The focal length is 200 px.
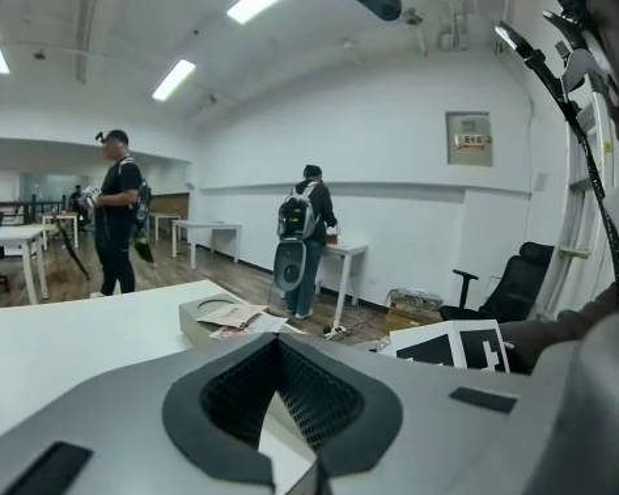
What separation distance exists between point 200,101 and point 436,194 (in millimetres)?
4267

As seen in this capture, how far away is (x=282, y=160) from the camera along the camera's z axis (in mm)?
2714

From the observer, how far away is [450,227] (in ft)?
6.081

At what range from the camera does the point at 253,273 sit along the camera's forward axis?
123.45 inches

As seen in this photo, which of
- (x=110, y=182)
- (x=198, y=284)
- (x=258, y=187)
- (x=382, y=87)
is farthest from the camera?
(x=258, y=187)

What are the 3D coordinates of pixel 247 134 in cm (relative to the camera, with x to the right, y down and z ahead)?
(-100.6, -195.7, 298.6)

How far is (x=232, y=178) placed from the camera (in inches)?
129.73

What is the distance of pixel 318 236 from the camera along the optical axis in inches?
71.91

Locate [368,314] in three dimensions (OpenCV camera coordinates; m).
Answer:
(0.674, 0.757, 2.201)

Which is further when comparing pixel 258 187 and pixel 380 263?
pixel 258 187

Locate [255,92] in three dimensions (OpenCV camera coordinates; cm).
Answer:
(-82.1, -264.6, 273.0)

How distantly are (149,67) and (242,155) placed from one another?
220.0 centimetres

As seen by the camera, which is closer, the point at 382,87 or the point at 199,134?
the point at 382,87

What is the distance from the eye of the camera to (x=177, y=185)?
4.440 m

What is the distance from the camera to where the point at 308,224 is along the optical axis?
5.452ft

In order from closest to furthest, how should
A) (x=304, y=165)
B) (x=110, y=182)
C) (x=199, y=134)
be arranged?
(x=110, y=182) → (x=304, y=165) → (x=199, y=134)

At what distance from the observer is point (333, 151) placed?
2.315 metres

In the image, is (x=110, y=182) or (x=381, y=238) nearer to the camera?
(x=110, y=182)

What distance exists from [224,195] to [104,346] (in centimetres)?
379.0

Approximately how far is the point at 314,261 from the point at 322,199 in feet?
1.864

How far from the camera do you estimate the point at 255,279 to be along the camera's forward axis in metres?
2.867

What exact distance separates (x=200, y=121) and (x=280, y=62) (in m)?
2.556

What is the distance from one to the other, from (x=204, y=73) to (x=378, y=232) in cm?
352.3
